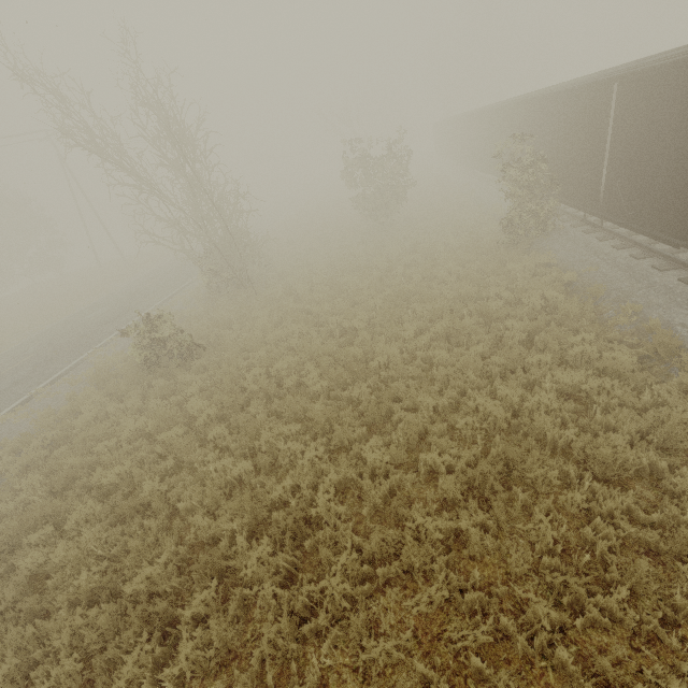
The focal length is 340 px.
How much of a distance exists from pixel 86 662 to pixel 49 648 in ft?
1.96

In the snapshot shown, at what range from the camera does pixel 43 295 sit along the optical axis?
29922 millimetres

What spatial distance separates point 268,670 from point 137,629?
2090 mm

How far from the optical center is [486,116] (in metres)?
21.7

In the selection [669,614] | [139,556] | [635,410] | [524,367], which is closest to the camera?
[669,614]

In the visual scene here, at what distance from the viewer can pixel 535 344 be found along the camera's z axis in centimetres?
873

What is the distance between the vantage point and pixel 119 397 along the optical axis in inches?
450

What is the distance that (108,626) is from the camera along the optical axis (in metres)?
5.05

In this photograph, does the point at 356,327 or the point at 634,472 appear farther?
the point at 356,327

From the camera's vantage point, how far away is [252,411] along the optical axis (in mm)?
8961

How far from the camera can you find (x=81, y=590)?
211 inches

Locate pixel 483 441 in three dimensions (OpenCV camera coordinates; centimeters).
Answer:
(263, 183, 649)

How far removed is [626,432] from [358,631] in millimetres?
5376

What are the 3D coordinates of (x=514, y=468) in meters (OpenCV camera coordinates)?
(2.74, 2.00, 5.53)

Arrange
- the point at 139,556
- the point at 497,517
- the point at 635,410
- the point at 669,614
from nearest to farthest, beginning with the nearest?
the point at 669,614 < the point at 497,517 < the point at 139,556 < the point at 635,410

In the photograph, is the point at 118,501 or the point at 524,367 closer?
the point at 118,501

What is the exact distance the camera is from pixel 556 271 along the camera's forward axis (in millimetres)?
11195

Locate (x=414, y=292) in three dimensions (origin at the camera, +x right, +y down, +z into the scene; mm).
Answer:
(2655, -1925, 12969)

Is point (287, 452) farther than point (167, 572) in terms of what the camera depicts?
Yes

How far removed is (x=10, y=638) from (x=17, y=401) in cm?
1057

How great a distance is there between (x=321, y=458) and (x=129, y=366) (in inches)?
350

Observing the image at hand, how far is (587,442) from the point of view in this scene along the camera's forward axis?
230 inches
